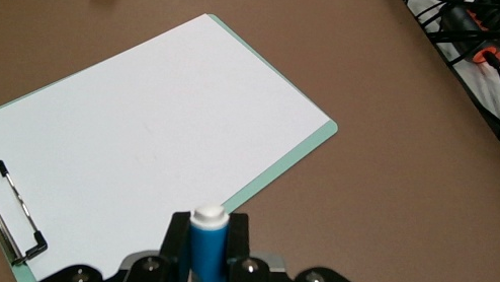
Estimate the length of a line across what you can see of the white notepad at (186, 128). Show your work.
True span ≈ 28.0 cm
Edges: (26, 204), (286, 81)
Span in the image = √((286 − 26)² + (204 − 81)²) = 288 px
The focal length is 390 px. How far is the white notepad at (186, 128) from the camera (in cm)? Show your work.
Depth = focal length × true span ÷ span in the image = 390 × 28.0 ÷ 288 = 37.9 cm
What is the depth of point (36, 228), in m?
0.311
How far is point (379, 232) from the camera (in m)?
0.341
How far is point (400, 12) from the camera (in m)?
0.549
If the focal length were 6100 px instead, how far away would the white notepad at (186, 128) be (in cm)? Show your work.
Depth = focal length × true span ÷ span in the image = 6100 × 28.0 ÷ 288 = 593.1 cm
